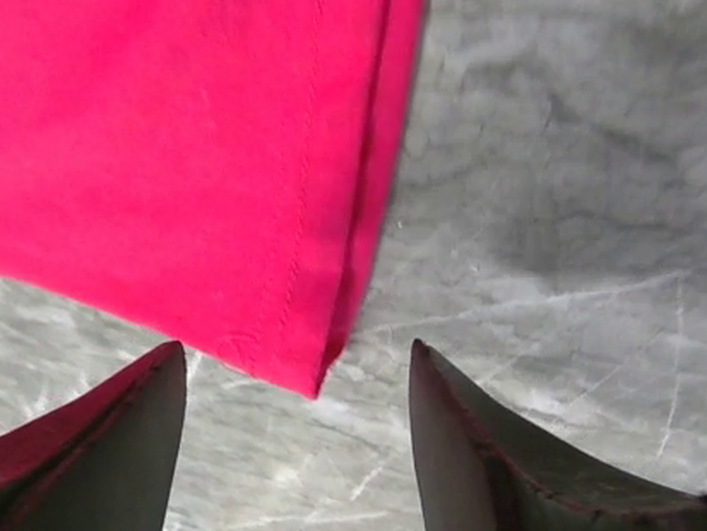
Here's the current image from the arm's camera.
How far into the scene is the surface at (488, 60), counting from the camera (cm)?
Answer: 13.4
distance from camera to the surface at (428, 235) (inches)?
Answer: 6.6
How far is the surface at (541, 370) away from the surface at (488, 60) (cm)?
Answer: 9.0
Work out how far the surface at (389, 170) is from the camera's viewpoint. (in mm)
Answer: 155
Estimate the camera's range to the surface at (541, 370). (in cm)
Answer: 18.6
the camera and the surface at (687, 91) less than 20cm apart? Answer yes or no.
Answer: Yes
